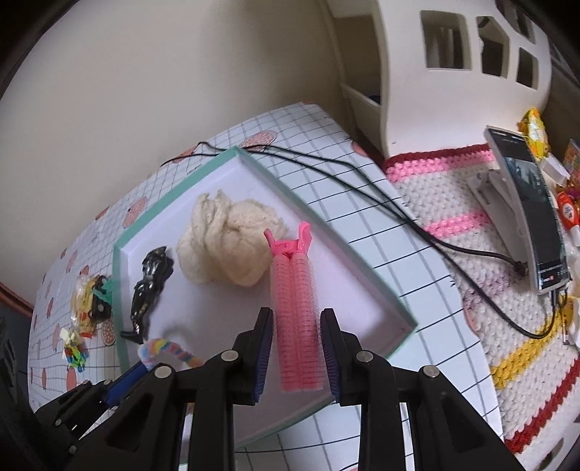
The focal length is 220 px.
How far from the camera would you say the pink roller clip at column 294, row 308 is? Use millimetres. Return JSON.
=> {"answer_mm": 127}
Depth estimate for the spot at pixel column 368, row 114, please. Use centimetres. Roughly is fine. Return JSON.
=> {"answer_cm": 32}
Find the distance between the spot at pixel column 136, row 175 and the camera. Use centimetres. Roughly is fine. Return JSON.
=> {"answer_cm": 42}
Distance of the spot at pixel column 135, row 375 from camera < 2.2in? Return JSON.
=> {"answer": false}
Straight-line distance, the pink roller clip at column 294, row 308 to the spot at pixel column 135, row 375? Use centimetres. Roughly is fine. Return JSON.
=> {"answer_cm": 14}
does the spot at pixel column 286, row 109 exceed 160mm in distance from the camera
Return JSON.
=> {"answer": true}
